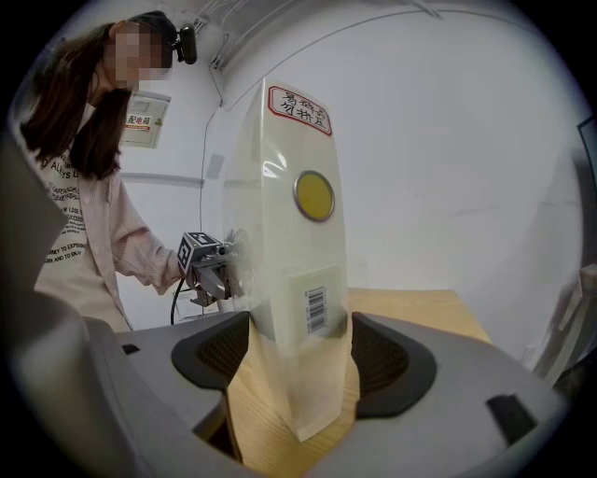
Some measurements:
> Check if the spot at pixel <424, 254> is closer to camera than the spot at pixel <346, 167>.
Yep.
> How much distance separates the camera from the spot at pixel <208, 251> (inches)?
11.1
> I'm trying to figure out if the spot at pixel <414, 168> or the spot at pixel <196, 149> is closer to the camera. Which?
spot at pixel <414, 168>
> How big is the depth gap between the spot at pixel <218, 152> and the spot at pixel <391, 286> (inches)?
16.1
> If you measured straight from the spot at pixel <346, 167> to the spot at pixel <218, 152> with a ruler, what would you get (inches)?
35.5
